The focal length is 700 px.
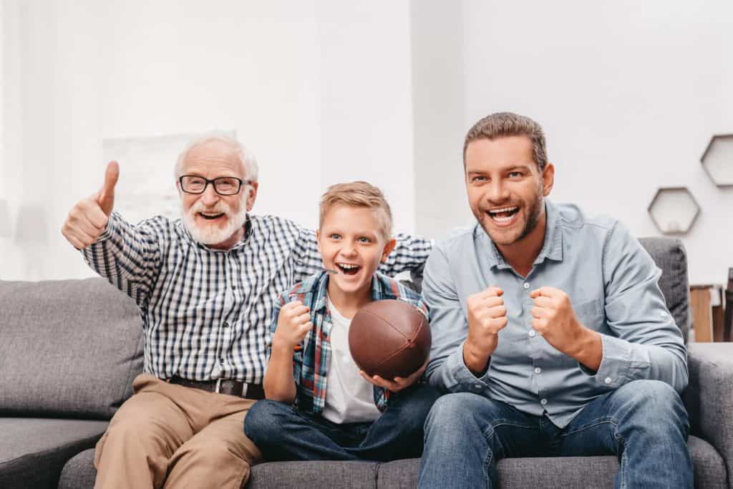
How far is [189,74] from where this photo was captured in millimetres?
4711

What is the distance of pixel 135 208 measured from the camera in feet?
15.4

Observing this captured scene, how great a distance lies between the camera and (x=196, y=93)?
4.70 meters

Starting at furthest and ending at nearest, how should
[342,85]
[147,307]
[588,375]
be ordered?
[342,85] > [147,307] > [588,375]

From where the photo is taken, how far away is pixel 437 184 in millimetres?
4484

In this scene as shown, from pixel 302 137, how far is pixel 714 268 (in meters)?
2.95

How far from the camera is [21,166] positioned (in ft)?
16.1

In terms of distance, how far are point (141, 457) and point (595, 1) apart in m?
4.54

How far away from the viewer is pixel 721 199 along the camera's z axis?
4805 millimetres

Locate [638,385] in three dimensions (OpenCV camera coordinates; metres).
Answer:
(0.61, 0.32, 1.57)

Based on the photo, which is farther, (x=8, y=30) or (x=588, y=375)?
(x=8, y=30)

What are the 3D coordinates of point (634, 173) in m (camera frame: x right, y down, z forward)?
(1.88, -0.50, 4.93)

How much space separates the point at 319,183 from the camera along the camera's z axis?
14.1 ft

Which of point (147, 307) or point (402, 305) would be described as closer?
point (402, 305)

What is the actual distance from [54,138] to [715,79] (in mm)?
4591

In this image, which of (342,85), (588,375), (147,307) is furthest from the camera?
(342,85)

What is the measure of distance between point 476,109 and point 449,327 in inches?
139

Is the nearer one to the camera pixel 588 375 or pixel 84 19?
pixel 588 375

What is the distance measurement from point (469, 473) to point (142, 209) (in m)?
3.72

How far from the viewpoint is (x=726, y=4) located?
4832 millimetres

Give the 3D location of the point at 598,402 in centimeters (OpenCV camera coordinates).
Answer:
(55, 38, 167)

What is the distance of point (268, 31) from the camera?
179 inches

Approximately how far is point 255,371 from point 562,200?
11.5ft
